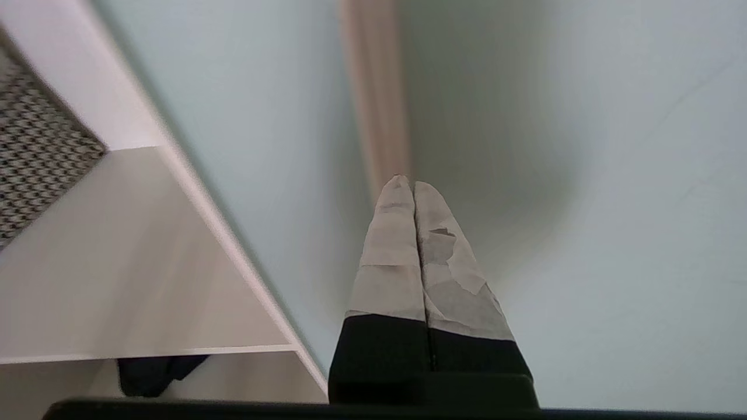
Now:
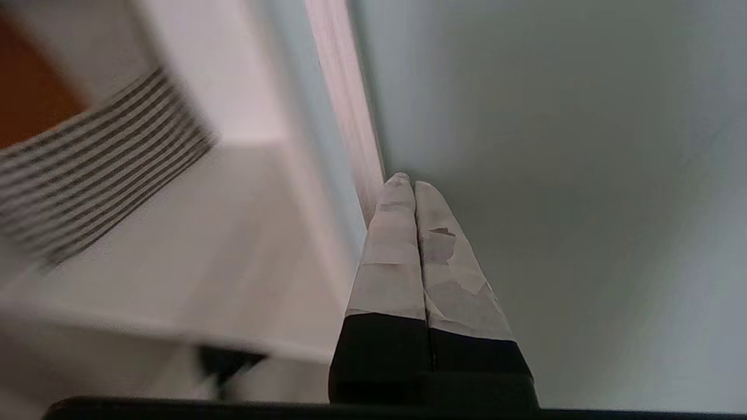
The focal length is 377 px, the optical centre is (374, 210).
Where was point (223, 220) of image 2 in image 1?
[130, 229]
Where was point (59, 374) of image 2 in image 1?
out of view
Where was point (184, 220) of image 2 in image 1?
[83, 235]
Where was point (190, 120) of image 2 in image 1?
[73, 124]
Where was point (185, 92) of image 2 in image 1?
[62, 94]
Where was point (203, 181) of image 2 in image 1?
[101, 191]
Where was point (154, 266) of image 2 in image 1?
[54, 289]
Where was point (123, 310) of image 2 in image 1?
[22, 343]
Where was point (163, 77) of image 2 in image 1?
[32, 78]
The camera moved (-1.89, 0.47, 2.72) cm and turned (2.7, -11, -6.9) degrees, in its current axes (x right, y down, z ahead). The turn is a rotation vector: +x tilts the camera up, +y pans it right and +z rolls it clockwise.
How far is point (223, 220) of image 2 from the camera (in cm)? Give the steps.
Match in image 1: (130, 229)
Lens distortion: small
Corrected for the turn = (130, 229) rotated by (-2.7, 11, 6.9) degrees = (220, 222)
Parallax in x = 220 - 223 = -3 px, too small to triangulate
Depth ~ 70.2 cm
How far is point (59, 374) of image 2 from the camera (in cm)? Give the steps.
Match in image 1: out of view, so can't triangulate
Depth ~ 76.7 cm
